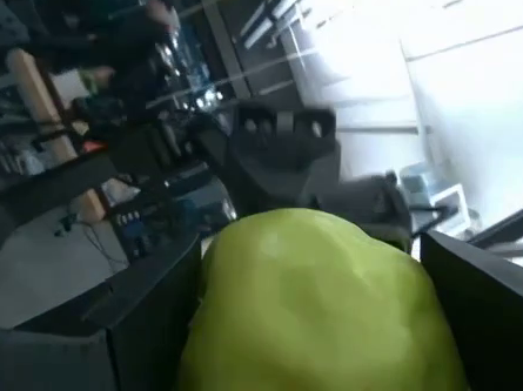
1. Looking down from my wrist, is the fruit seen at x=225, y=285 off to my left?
Yes.
